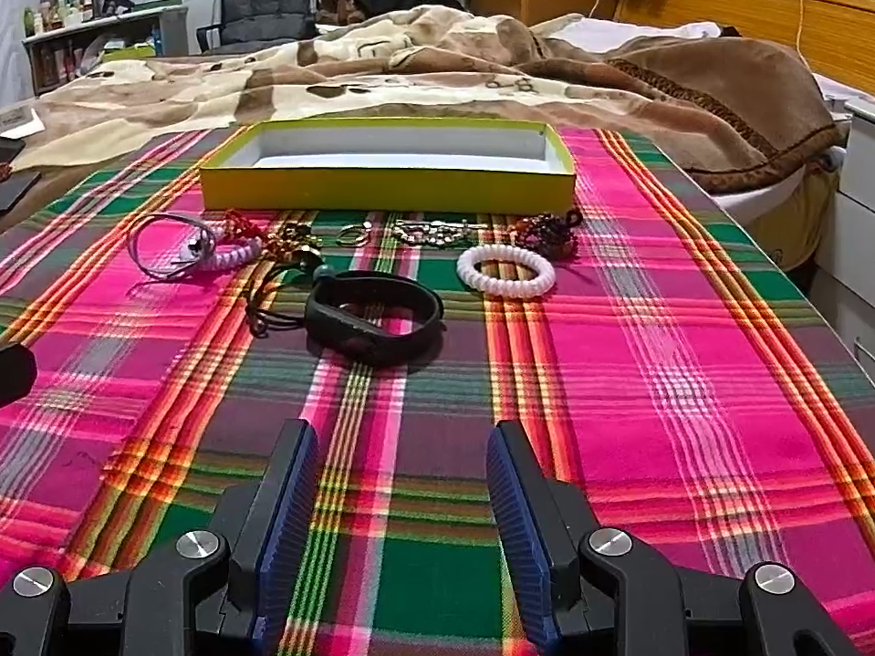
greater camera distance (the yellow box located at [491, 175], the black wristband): The yellow box
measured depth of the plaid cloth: 23.2 cm
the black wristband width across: 6.3 cm
